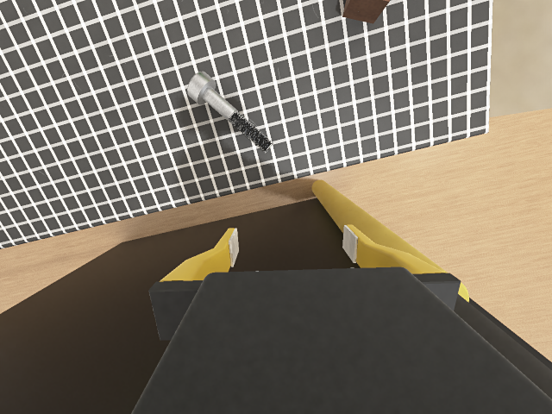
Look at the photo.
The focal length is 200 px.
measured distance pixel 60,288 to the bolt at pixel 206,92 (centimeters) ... 107.4
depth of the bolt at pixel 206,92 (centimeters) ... 21.6
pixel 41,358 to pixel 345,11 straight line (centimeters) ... 83.5
